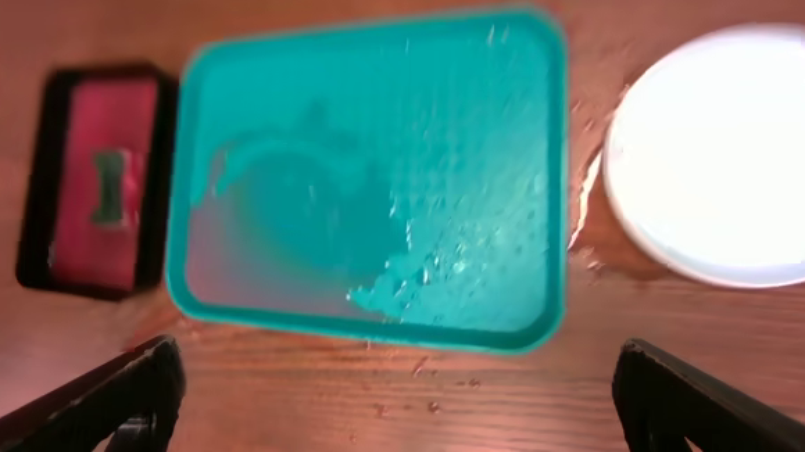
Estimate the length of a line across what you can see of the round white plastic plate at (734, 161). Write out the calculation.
True size ≈ 19.3 cm
Edge pixels: (723, 31), (723, 284)
Apparent size = 284 - 31 = 253 px
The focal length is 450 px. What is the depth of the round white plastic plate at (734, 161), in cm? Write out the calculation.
Depth = focal length × true size / apparent size = 450 × 19.3 / 253 = 34.3 cm
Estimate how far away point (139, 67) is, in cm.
52.0
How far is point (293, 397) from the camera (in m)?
0.443
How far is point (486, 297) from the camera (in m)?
0.390
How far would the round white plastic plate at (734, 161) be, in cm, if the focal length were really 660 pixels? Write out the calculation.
Depth = focal length × true size / apparent size = 660 × 19.3 / 253 = 50.3 cm
